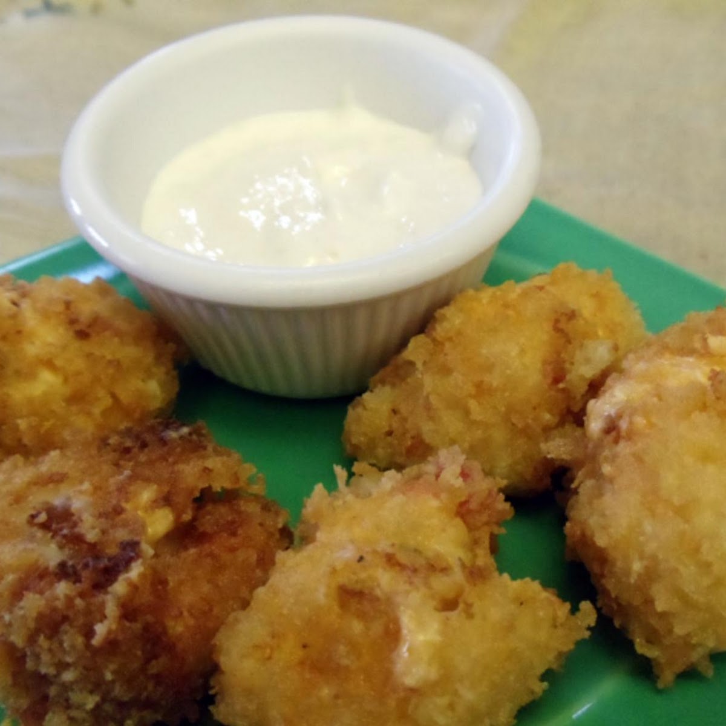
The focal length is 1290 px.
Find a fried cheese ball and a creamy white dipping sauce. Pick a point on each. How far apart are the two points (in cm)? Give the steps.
Fried cheese ball: pixel (500, 377), depth ≈ 18.4 cm
Creamy white dipping sauce: pixel (313, 189), depth ≈ 20.5 cm
Difference across the image ≈ 4.0 cm
Depth difference = 20.5 - 18.4 = 2.1 cm
Total distance = sqrt(difference across the image^2 + depth difference^2) = sqrt(4.0^2 + 2.1^2) = 4.5 cm
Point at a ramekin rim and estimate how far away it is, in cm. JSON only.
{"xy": [319, 276], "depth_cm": 17.8}
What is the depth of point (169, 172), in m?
0.213
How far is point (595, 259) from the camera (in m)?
0.223
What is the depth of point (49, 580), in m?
0.160
